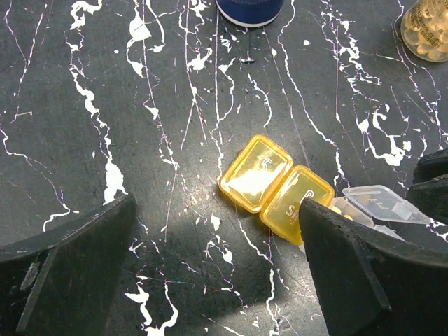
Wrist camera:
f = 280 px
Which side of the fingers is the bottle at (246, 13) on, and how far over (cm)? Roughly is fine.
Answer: right: 2 cm
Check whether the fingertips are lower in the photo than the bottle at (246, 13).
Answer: yes
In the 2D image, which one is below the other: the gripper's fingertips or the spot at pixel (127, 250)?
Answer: the spot at pixel (127, 250)
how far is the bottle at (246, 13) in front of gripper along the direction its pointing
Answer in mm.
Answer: 118 mm
